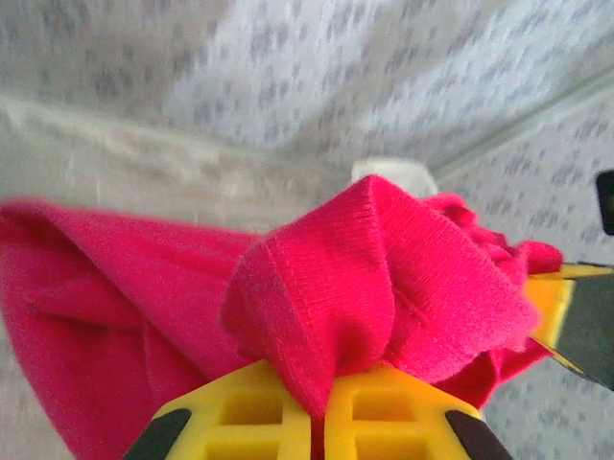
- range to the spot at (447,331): 7.3 cm
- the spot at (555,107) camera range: 68.7 cm
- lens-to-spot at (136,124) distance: 44.0 cm
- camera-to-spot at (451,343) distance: 7.3 cm
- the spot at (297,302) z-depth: 6.4 cm
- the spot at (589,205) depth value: 65.8 cm
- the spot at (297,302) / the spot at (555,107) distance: 80.6 cm
